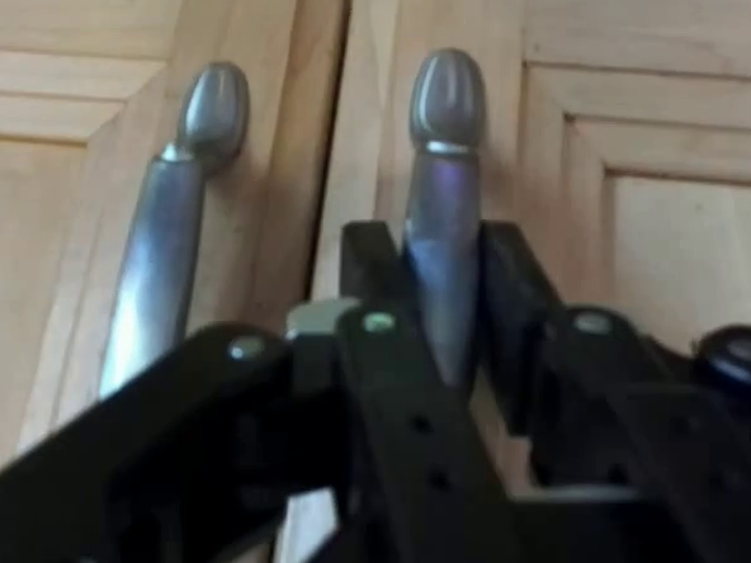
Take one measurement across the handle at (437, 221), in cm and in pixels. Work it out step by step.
True size: about 1.4 cm
Edge pixels: (404, 220), (479, 223)
Size in pixels = sqrt((479 - 404)^2 + (223 - 220)^2) = 75 px
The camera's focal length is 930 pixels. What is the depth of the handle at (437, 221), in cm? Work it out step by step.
Distance from the camera = focal length * true size / size in pixels = 930 * 1.4 / 75 = 17.4 cm
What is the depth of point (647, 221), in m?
0.193
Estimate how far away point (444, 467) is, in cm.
9.1
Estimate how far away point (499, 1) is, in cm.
21.6
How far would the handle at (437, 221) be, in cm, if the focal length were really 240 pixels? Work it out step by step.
Distance from the camera = focal length * true size / size in pixels = 240 * 1.4 / 75 = 4.5 cm
